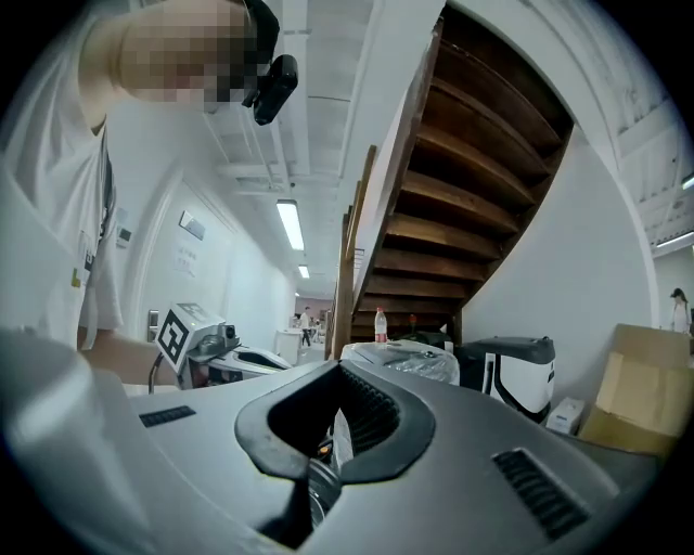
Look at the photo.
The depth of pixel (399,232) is 98.1 centimeters.
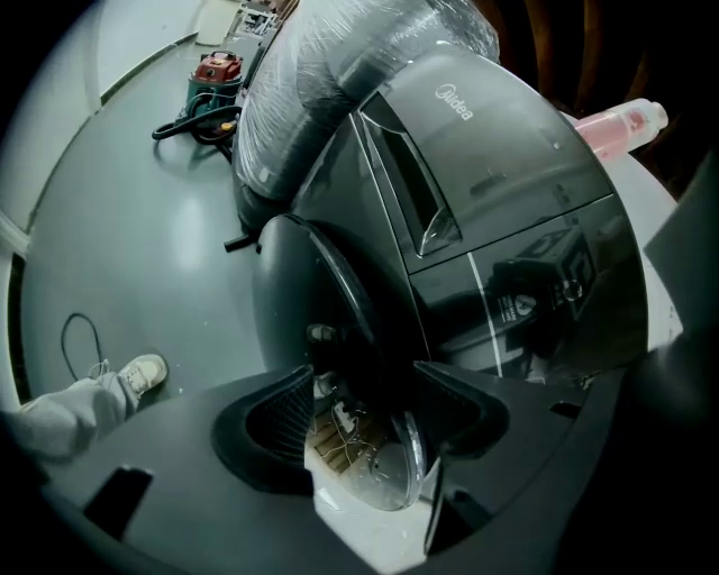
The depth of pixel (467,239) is 8.8 centimeters.
